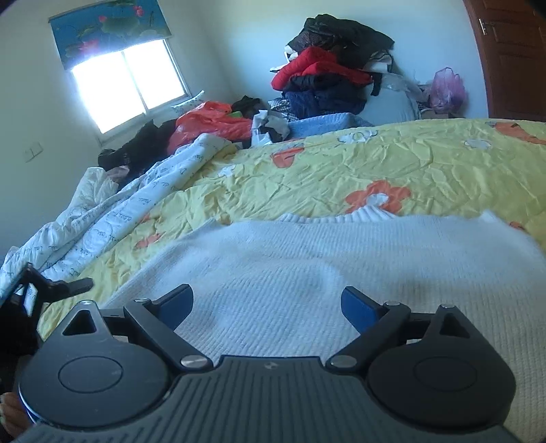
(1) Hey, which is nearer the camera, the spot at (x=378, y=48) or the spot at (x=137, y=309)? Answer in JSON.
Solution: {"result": "spot at (x=137, y=309)"}
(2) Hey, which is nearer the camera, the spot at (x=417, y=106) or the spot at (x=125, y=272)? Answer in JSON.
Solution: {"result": "spot at (x=125, y=272)"}
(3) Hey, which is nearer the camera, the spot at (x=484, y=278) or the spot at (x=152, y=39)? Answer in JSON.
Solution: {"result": "spot at (x=484, y=278)"}
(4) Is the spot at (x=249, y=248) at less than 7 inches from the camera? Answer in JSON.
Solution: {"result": false}
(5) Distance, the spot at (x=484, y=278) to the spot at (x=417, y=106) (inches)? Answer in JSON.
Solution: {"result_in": 67.9}
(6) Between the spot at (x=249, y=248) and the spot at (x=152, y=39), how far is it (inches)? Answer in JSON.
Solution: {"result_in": 106.6}
